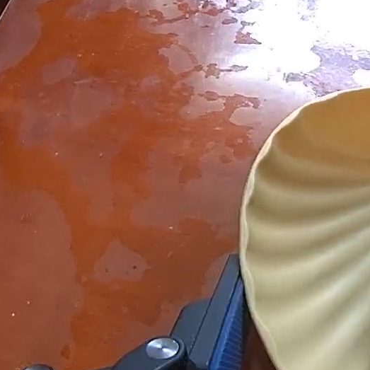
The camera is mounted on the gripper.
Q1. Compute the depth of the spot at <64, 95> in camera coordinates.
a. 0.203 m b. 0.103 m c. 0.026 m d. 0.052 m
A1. a

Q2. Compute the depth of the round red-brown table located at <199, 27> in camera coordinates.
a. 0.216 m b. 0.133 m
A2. a

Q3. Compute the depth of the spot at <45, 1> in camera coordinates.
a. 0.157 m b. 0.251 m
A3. b

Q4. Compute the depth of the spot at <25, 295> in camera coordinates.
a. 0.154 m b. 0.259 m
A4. a

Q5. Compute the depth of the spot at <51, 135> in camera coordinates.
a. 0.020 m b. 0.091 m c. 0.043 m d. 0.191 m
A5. d

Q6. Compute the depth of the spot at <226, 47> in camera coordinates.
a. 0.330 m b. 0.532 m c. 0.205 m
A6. c

